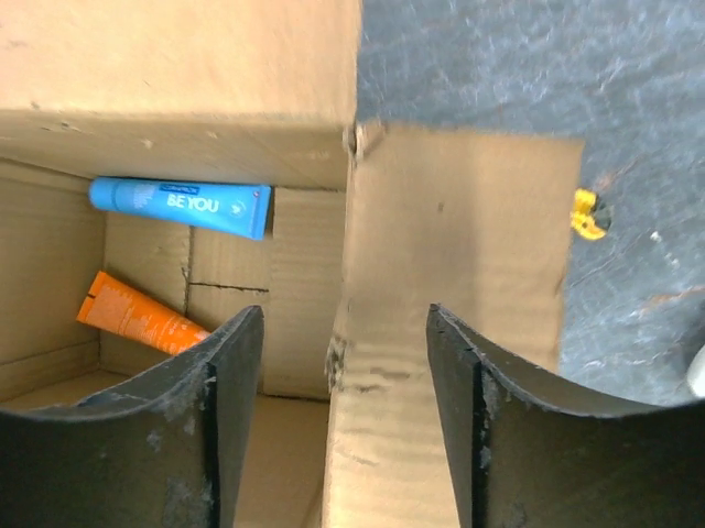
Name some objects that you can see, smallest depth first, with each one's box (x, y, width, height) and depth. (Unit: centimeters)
cardboard box: [0, 0, 582, 528], 16.5 cm
white object: [686, 345, 19, 53], 30.0 cm
yellow and black object: [571, 188, 40, 53], 32.6 cm
blue tube: [89, 177, 182, 63], 35.1 cm
orange tube: [77, 272, 132, 83], 35.6 cm

